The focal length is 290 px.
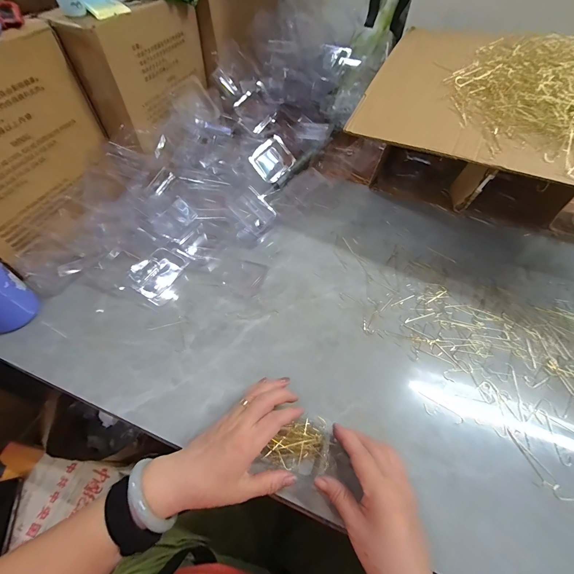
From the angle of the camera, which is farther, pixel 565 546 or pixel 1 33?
pixel 1 33

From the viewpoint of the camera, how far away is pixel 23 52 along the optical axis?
1.327 ft

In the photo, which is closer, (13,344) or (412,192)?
(13,344)

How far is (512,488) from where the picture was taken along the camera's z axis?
0.326 meters

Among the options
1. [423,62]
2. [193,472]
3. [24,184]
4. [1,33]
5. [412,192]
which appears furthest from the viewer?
[412,192]

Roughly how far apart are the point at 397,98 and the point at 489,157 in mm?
180

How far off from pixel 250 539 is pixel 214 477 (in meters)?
0.275

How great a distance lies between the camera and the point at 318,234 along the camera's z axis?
56.5cm

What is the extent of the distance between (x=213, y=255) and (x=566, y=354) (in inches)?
22.67

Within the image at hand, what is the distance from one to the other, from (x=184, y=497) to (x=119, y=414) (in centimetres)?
14.7

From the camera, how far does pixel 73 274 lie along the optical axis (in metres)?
0.473

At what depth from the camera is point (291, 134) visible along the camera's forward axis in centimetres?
68.9

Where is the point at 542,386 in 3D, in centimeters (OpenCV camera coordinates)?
(35.2, 13.8, 40.0)

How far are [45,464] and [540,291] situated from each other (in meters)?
0.967

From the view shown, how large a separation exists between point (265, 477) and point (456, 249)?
50.3cm

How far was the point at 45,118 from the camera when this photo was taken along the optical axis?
45.4cm

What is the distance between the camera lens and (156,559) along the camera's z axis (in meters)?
0.393

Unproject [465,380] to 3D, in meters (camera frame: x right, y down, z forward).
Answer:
(0.247, 0.129, 0.401)

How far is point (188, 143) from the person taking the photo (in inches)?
22.48

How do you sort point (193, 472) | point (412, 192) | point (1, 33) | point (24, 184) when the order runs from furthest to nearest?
point (412, 192) > point (24, 184) > point (1, 33) > point (193, 472)

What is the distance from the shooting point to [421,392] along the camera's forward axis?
38.7 cm

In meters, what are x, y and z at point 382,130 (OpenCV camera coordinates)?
(0.149, -0.244, 0.453)

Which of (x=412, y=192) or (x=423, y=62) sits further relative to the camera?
(x=412, y=192)
